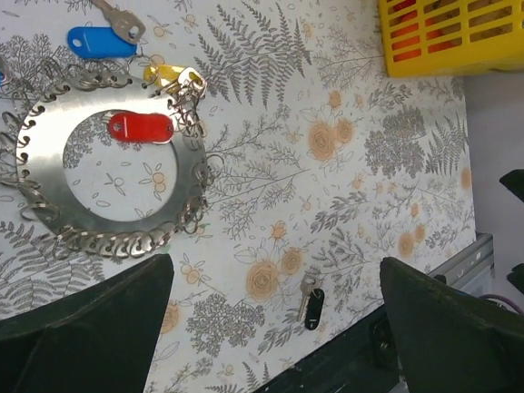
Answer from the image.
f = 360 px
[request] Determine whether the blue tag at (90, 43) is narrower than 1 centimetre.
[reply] Nope
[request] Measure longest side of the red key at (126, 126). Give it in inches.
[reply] 1.9 inches
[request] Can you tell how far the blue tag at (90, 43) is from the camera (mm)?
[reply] 256 millimetres
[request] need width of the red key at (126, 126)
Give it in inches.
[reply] 0.9 inches
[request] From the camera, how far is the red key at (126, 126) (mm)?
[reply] 274 millimetres
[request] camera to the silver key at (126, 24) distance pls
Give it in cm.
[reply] 27.3 centimetres
